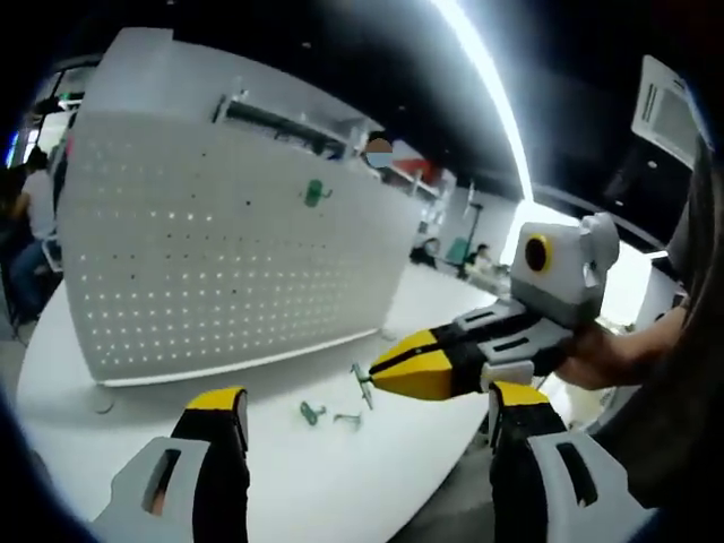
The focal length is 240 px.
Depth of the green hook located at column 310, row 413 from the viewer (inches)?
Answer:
12.3 inches
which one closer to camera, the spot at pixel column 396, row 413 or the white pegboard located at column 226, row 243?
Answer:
the white pegboard located at column 226, row 243
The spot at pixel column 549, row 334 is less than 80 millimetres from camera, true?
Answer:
no
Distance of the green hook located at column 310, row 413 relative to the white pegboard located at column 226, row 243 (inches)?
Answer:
10.7 inches
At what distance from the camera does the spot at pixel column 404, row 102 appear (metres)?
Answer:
2.729 metres
